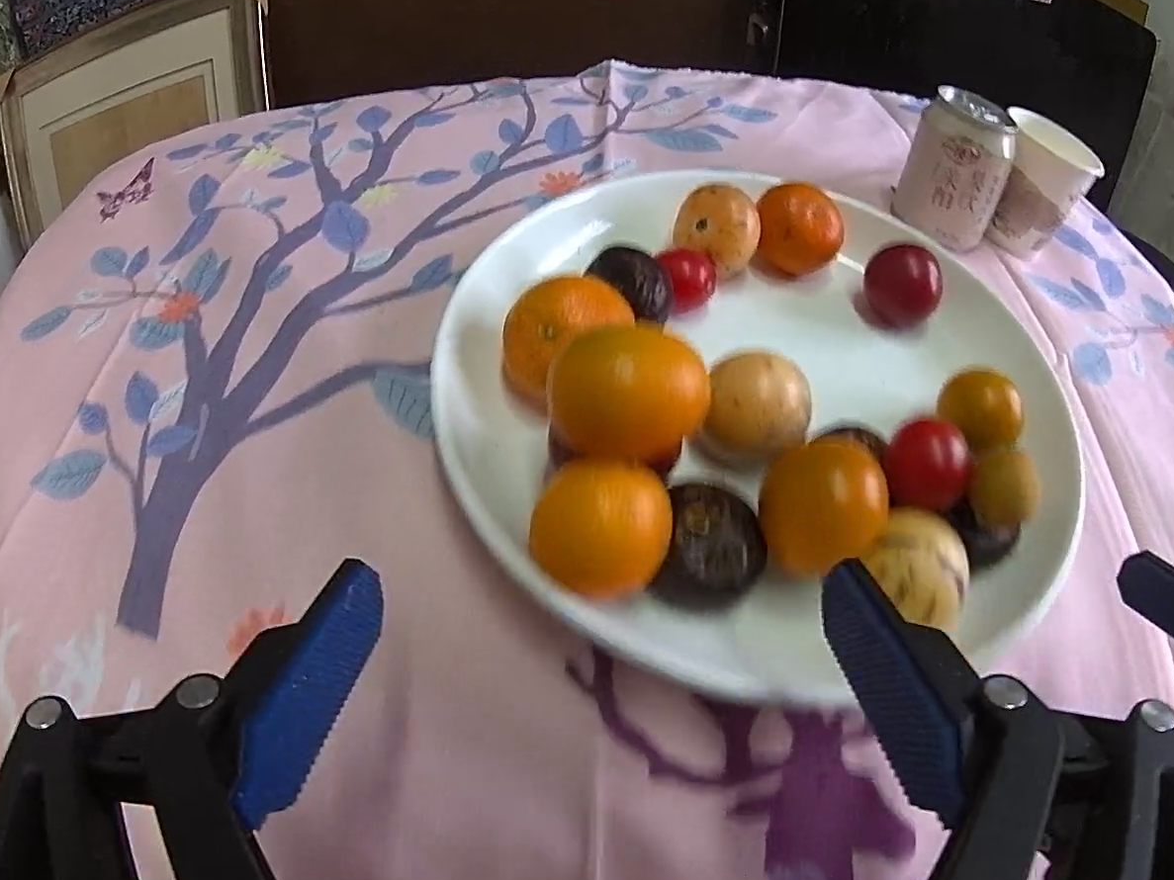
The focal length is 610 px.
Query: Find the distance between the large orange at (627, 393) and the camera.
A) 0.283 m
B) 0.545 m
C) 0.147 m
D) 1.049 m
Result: C
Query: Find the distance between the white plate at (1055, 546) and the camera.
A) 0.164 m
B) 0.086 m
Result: A
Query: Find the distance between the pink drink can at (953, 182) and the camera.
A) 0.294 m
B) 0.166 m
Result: A
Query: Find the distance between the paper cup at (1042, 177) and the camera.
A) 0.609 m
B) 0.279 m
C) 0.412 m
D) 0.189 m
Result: B
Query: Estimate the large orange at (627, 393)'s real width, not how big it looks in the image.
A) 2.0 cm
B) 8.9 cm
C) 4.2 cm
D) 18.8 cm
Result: C
